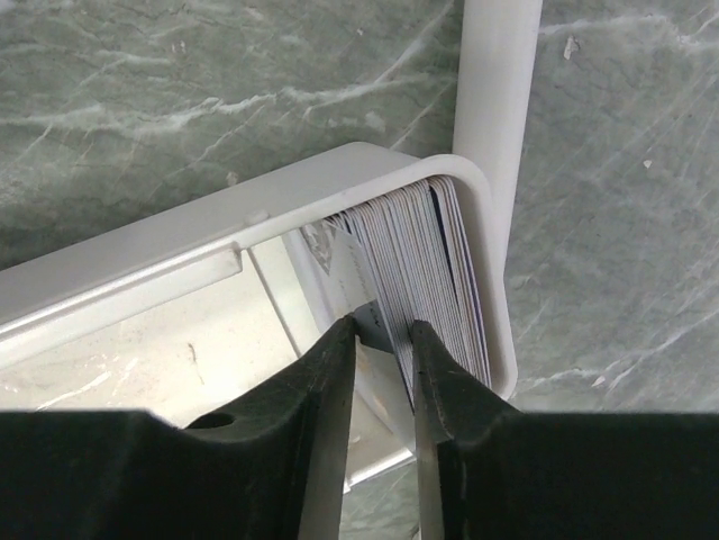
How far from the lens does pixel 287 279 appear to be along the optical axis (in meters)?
0.19

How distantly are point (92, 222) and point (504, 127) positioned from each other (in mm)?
142

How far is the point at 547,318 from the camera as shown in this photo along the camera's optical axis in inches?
9.80

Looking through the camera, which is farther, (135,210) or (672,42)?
(672,42)

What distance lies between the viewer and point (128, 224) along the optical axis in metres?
0.17

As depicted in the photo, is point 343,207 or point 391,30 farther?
point 391,30

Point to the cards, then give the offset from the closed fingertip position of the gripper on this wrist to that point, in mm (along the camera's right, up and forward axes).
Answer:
(445, 271), offset (18, 17, -9)

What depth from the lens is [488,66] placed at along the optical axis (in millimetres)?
165

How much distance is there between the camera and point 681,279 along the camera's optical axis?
0.27 metres

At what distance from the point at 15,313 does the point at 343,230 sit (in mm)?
79

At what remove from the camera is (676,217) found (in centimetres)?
24.7

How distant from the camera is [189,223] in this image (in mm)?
147

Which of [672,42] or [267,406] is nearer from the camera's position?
[267,406]

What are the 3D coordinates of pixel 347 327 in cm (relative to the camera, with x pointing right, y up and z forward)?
(-0.3, -1.6, 13.5)

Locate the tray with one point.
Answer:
[142, 253]

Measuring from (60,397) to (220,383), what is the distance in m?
0.05

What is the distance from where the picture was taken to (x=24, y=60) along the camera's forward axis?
14.1cm

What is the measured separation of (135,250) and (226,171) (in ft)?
0.14

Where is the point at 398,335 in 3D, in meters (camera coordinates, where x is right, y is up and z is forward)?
(0.012, -0.019, 0.144)
